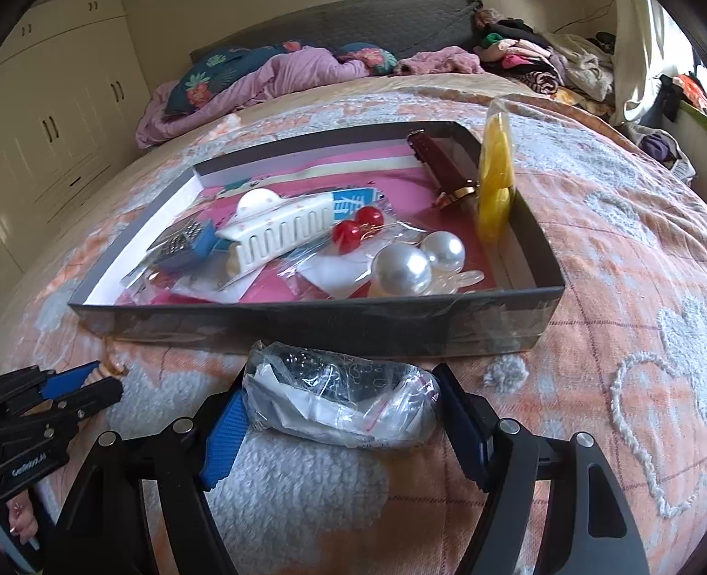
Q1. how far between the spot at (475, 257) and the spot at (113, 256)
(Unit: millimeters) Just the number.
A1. 280

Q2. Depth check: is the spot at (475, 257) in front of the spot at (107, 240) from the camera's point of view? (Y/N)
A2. Y

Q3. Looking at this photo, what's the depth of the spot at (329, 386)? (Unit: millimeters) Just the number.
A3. 93

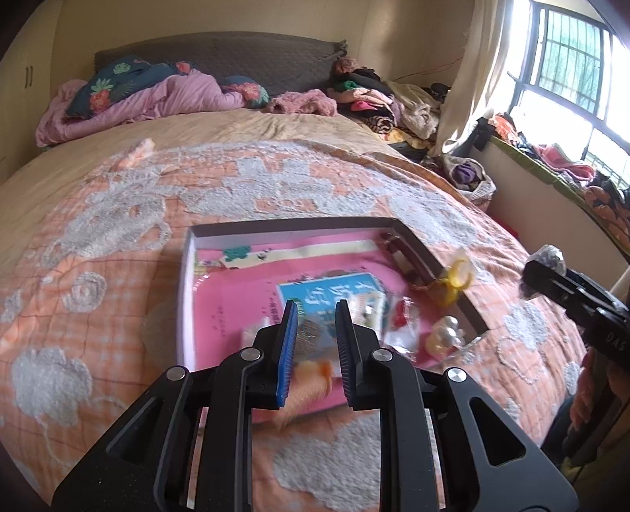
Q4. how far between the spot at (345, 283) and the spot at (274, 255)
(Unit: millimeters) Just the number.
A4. 95

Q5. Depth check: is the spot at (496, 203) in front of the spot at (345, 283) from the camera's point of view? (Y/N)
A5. N

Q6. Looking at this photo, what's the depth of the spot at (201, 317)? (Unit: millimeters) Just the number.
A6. 219

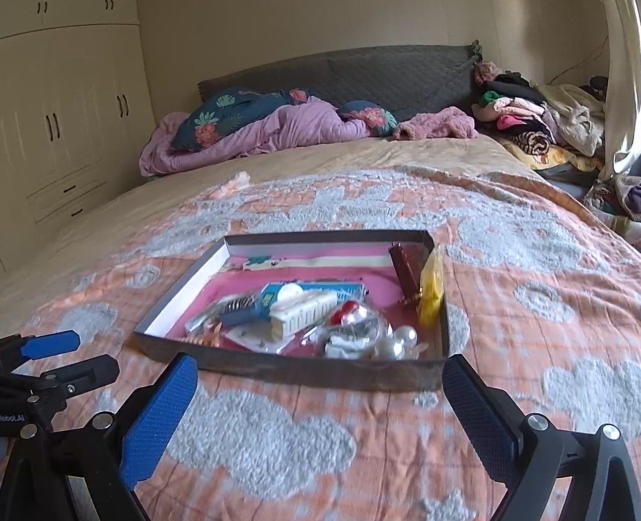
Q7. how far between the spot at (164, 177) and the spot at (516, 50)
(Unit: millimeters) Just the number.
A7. 2578

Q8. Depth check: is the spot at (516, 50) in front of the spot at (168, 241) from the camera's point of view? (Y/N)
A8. N

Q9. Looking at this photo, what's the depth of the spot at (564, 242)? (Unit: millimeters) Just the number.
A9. 362

